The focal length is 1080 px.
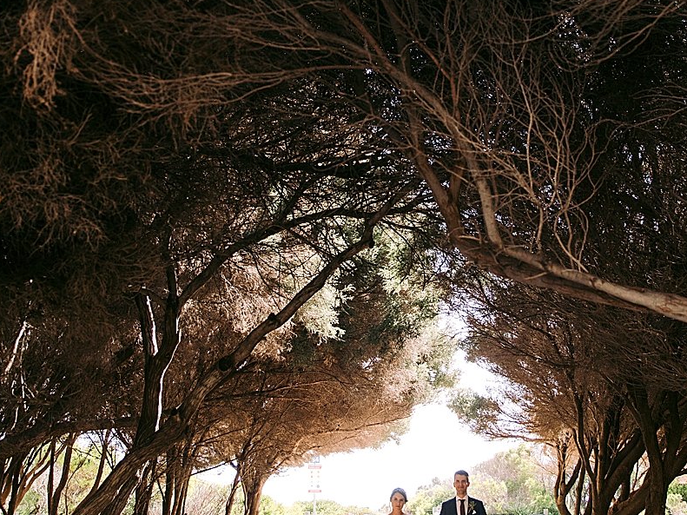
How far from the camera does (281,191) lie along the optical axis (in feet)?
26.2

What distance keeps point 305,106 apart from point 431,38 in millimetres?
1032

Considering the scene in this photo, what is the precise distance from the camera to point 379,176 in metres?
7.58

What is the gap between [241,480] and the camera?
749 inches

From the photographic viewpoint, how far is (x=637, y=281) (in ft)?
22.8

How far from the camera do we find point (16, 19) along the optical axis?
4522 millimetres

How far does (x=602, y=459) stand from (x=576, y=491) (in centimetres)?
213

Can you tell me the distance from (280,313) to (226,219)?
117 centimetres

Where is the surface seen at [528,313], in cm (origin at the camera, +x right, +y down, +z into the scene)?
(170, 51, 988)

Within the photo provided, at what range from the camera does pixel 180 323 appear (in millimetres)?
9389

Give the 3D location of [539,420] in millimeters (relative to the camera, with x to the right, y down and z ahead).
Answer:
(3080, 2542, 17015)

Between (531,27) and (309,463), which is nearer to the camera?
(531,27)

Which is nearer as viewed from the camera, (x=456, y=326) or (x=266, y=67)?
(x=266, y=67)

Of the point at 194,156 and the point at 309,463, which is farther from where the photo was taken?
the point at 309,463

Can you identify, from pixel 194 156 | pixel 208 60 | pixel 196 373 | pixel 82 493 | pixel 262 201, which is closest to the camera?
pixel 208 60

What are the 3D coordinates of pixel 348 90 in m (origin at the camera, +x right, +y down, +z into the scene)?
(0.03, -0.97, 6.22)

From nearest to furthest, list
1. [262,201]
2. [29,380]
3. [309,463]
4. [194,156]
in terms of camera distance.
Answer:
[194,156], [262,201], [29,380], [309,463]

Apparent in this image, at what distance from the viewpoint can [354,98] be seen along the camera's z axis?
5.98 meters

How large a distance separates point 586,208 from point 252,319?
5532 mm

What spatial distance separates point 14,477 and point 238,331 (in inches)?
236

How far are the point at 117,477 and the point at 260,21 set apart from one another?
13.1 feet

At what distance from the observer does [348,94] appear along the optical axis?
19.9 ft

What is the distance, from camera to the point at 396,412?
18.0 meters
